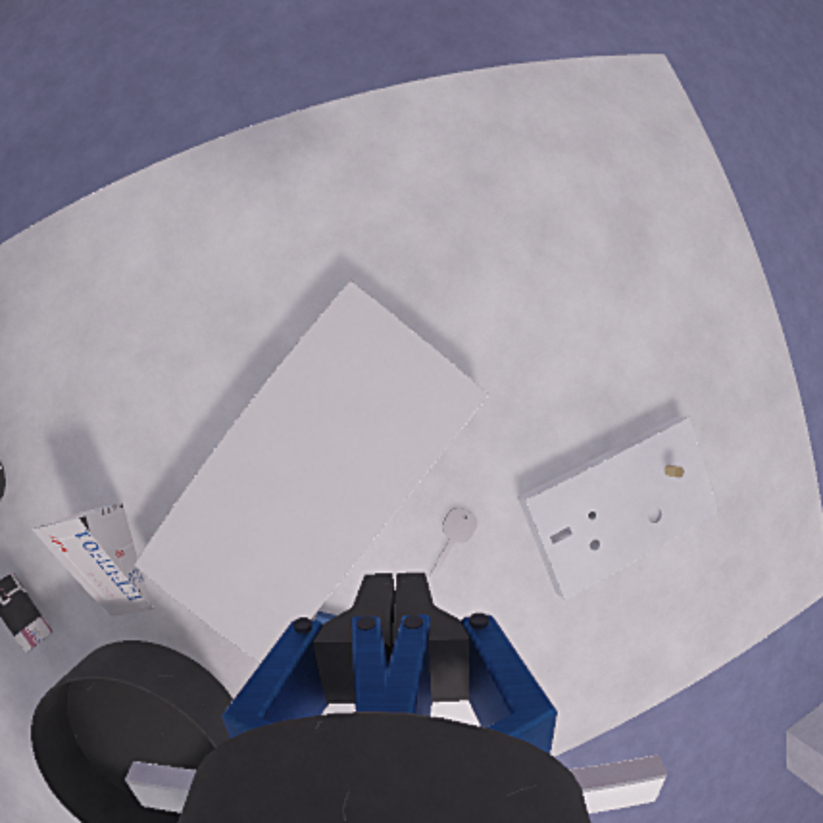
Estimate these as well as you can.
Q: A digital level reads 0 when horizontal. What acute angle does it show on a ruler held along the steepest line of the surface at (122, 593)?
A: 41°
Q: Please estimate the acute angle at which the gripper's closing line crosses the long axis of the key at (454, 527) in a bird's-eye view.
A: 58°
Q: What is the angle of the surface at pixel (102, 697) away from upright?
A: 90°
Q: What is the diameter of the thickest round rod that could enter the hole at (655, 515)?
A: 1.4 centimetres
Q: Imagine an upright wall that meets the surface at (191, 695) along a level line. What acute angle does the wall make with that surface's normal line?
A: 90°
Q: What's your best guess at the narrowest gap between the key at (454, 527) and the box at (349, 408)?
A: 3.8 centimetres
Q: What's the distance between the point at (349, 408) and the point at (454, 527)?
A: 12.5 centimetres
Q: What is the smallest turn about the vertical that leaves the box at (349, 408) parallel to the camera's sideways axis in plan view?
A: 51°
